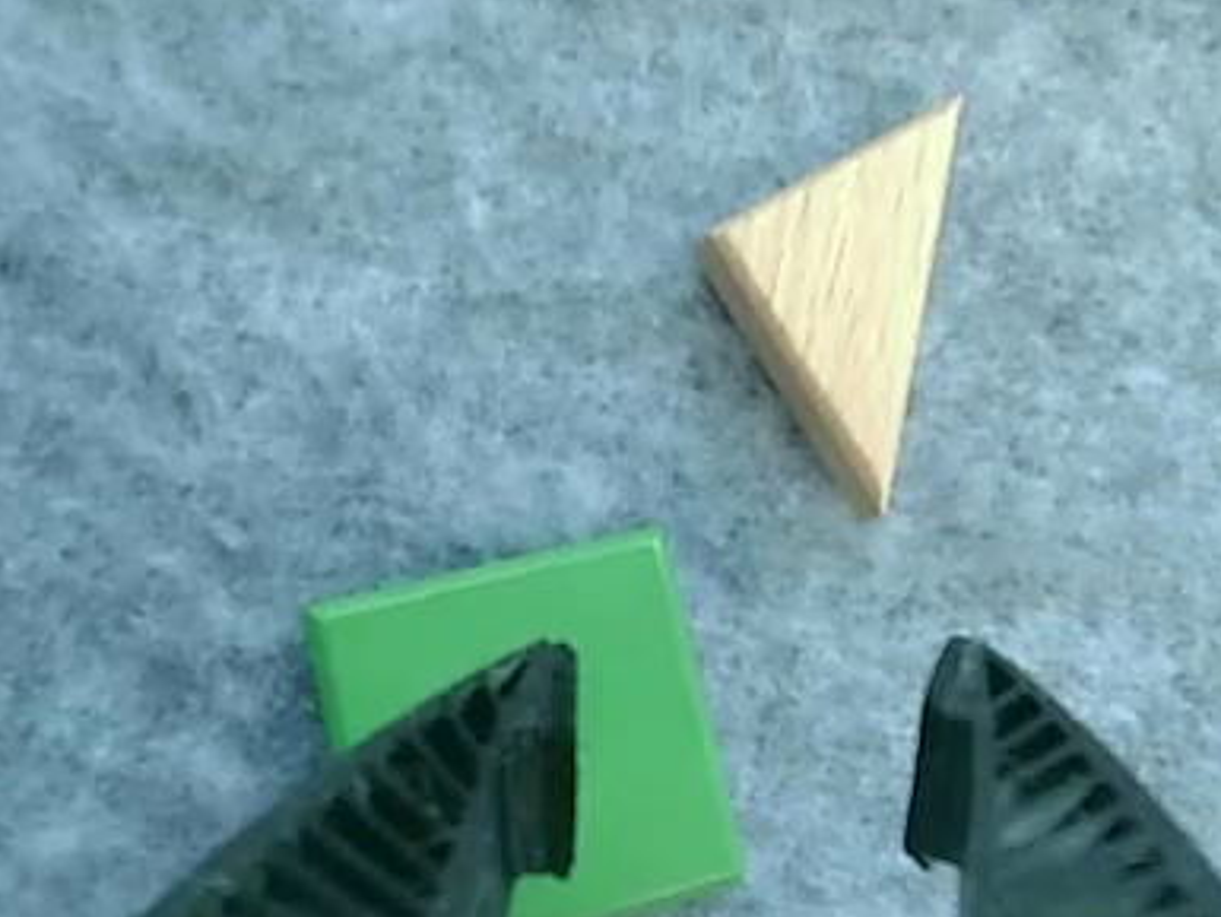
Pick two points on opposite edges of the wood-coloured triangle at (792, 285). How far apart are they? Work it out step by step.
Actual size ~ 2.3 cm
Endpoints: (708, 270), (924, 309)
Size in pixels = sqrt((924 - 708)**2 + (309 - 270)**2) = 219 px
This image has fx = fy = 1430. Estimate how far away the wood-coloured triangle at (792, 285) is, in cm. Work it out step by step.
Depth = focal length * actual size / size in pixels = 1430 * 2.3 / 219 = 15.0 cm
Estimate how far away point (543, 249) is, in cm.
15.3
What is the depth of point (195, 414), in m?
0.14
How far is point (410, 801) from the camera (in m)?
0.10
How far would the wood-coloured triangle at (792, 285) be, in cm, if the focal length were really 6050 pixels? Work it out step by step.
Depth = focal length * actual size / size in pixels = 6050 * 2.3 / 219 = 63.5 cm
